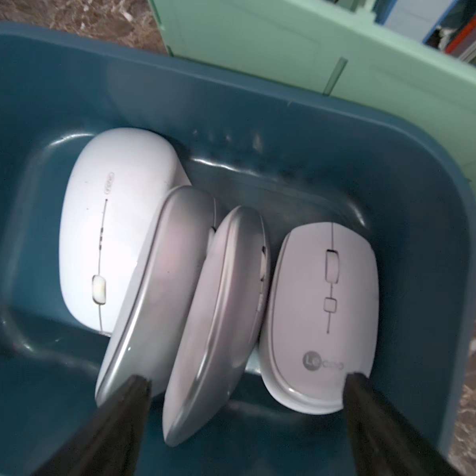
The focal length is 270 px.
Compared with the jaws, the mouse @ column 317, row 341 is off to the right.
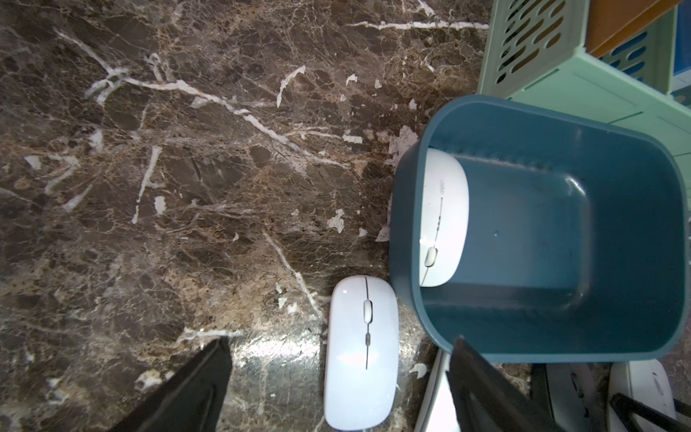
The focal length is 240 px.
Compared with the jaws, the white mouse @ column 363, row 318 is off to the right.
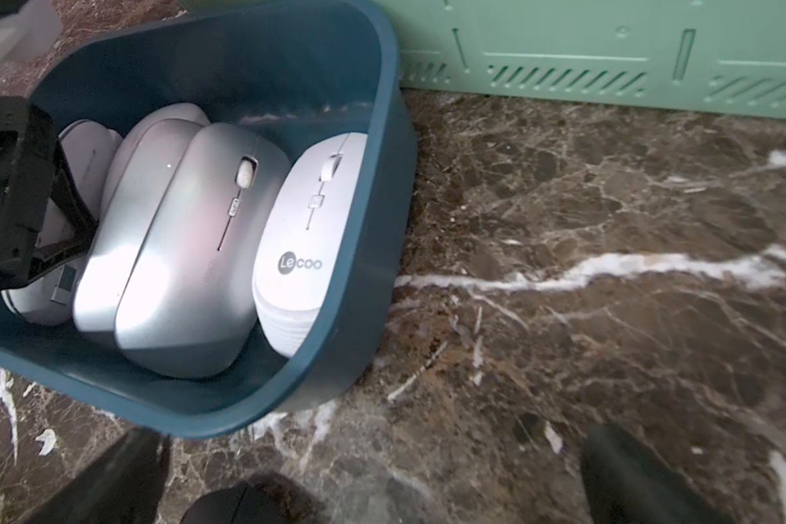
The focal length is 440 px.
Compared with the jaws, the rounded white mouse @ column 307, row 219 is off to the left.
